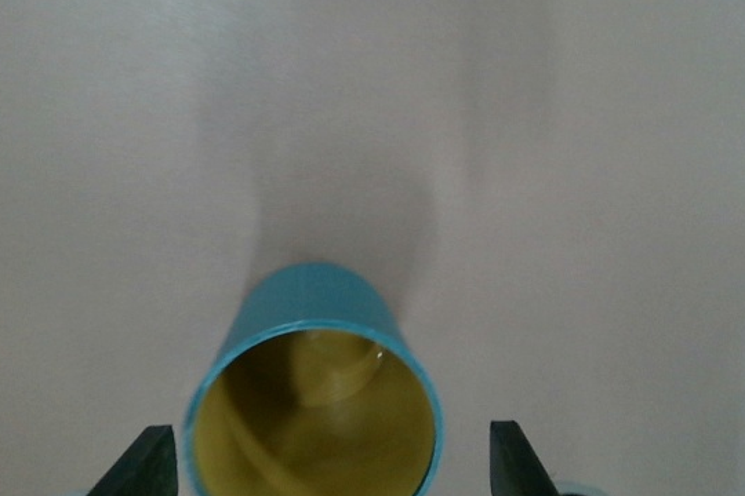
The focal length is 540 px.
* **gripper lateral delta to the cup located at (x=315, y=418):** left: 14 millimetres
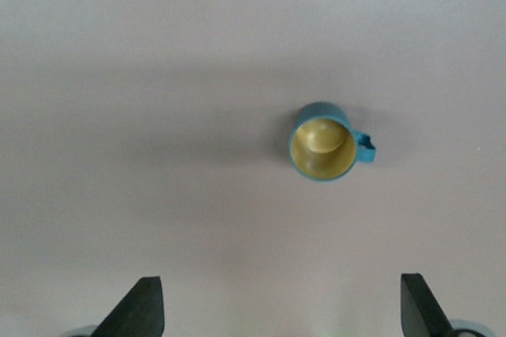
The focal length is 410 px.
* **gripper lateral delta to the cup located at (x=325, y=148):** right: 39 millimetres
